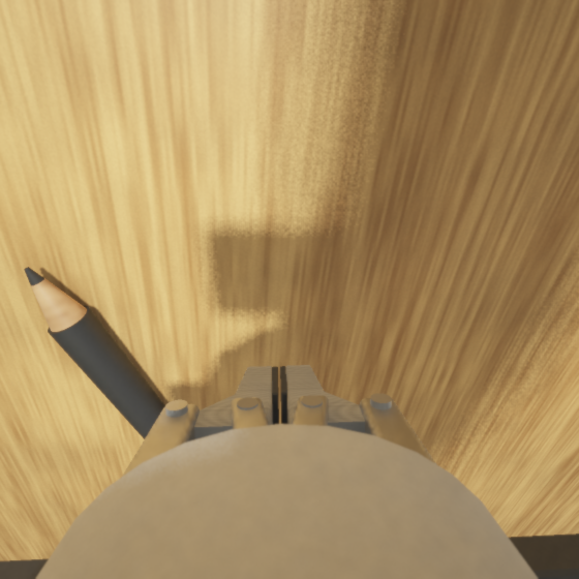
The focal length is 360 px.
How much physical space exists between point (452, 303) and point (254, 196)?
0.090 m

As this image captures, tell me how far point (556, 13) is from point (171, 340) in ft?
0.523

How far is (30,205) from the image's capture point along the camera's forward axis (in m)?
0.112

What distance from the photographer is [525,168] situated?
118mm

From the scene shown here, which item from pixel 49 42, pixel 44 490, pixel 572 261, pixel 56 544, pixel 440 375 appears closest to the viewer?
pixel 49 42

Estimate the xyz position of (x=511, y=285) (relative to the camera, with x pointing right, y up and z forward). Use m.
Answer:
(0.088, 0.001, 0.144)

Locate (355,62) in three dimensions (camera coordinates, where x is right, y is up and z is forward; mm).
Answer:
(18, 62, 99)

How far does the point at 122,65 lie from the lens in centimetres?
9.5

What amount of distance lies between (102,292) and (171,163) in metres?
0.055

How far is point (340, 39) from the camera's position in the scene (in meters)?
0.096

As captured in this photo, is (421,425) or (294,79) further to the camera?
(421,425)

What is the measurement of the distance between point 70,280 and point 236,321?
0.060 m

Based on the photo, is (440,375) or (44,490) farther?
(44,490)

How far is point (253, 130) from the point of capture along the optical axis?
10.6 cm

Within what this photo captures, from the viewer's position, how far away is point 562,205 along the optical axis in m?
0.127

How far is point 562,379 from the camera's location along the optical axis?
0.580 ft

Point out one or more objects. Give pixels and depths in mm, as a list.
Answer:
- marker (97, 355): 129 mm

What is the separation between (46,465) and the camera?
18.1 centimetres
